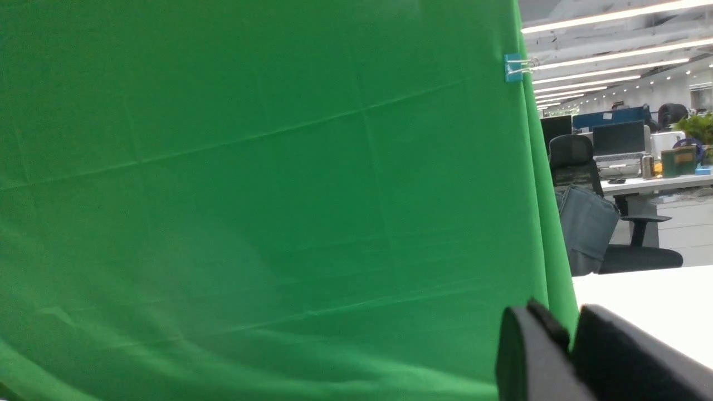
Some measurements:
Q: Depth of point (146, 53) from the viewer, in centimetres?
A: About 60.2 cm
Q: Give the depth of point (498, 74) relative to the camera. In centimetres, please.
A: About 56.8 cm
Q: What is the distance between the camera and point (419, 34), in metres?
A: About 0.571 m
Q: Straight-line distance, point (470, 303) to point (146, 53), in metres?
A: About 0.498 m
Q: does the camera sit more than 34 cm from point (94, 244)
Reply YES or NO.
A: YES
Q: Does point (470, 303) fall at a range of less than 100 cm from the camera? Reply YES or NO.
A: YES
